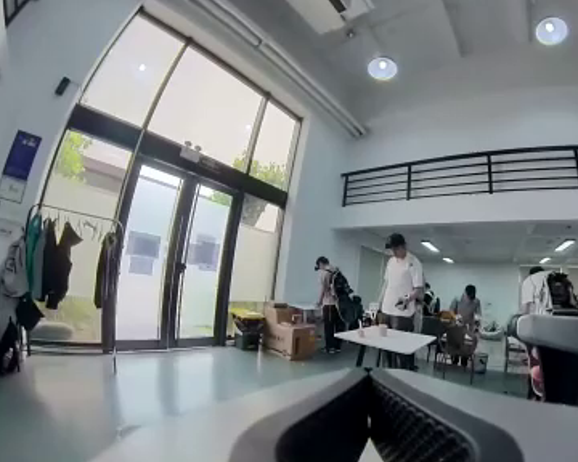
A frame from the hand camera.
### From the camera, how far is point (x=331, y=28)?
Its depth is about 329.1 cm.

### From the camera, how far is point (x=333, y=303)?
Its depth is about 378.7 cm.

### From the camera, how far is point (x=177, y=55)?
Its depth is about 318.4 cm.

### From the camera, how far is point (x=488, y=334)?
Its depth is about 470.6 cm.

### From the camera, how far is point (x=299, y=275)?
Its depth is about 435.1 cm.

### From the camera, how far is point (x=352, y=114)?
Its depth is about 533.7 cm.

